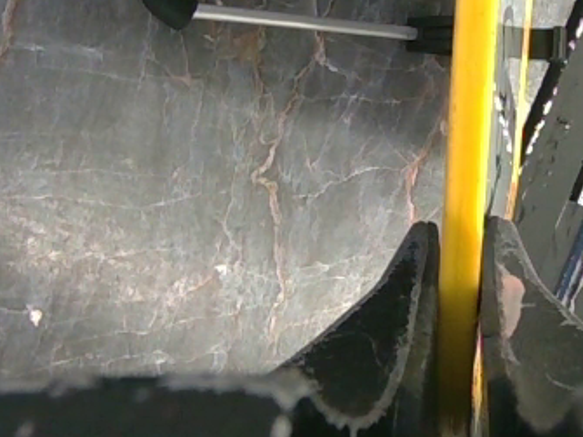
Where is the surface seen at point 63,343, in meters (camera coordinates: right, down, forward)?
(-0.068, 0.038, 0.259)

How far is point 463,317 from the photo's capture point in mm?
101

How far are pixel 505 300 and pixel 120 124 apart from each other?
0.17 metres

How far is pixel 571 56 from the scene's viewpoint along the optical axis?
33.0cm

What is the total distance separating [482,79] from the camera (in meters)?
0.10

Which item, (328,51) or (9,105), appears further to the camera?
(328,51)

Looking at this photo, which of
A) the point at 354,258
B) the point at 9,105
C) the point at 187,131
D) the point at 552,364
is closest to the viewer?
the point at 552,364

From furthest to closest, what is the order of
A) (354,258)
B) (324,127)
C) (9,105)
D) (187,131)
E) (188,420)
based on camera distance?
1. (354,258)
2. (324,127)
3. (187,131)
4. (9,105)
5. (188,420)

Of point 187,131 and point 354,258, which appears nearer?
point 187,131

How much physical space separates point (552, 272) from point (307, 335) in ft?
0.45

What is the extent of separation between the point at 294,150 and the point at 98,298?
0.08 m

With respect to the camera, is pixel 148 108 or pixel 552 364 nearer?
pixel 552 364

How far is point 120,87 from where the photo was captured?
0.805 ft

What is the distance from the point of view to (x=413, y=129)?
0.985ft

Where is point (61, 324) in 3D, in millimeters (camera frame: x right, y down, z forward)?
(-68, 32, 257)

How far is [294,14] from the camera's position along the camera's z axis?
26.4 cm

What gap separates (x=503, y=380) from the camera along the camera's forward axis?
7.4 cm

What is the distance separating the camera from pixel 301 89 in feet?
0.89

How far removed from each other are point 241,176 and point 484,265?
0.17 m

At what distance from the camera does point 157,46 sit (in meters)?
0.25

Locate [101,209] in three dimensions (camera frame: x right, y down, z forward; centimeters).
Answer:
(-5.7, -0.4, 25.3)

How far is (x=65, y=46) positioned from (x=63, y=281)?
72 millimetres

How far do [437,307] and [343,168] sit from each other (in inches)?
7.43
